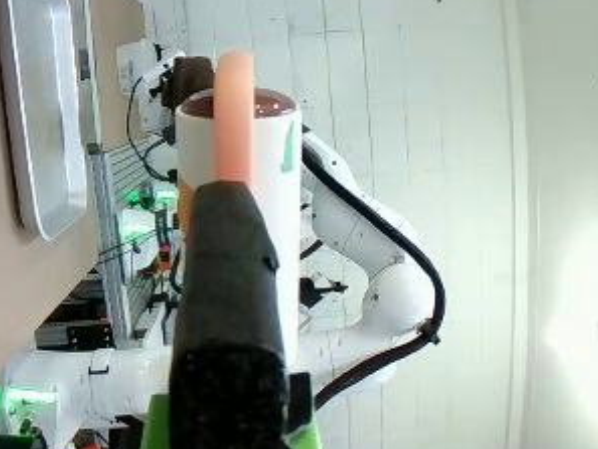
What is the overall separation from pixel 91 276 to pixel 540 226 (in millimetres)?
2546

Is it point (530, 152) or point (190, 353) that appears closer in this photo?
point (190, 353)

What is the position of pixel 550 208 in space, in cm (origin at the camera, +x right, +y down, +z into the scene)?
(133.7, -7.5, 372.8)

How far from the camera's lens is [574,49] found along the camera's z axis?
3.20 meters

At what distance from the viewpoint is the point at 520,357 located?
429.3cm

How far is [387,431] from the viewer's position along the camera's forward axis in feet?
14.38

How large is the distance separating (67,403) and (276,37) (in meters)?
3.04

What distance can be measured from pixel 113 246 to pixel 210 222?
2142 mm

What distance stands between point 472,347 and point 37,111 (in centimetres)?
372.3

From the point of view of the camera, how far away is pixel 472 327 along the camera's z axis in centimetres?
424.9

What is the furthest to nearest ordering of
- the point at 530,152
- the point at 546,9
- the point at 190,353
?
the point at 530,152
the point at 546,9
the point at 190,353

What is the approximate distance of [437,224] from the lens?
161.02 inches

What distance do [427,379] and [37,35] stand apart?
373.2 centimetres

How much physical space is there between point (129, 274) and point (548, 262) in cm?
242.9

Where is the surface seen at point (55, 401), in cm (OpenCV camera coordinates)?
(-37.7, 28.4, 108.5)

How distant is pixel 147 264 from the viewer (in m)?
2.51

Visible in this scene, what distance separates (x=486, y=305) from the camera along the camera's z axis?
4.22m

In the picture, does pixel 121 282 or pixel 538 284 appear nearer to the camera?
pixel 121 282

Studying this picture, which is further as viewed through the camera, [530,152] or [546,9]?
[530,152]

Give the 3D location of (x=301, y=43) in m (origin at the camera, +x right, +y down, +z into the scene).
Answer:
(0.026, -0.967, 3.851)

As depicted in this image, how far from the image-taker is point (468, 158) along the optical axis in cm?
401.6

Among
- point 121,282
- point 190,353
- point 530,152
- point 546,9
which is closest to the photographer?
point 190,353

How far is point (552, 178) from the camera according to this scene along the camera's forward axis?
3657mm
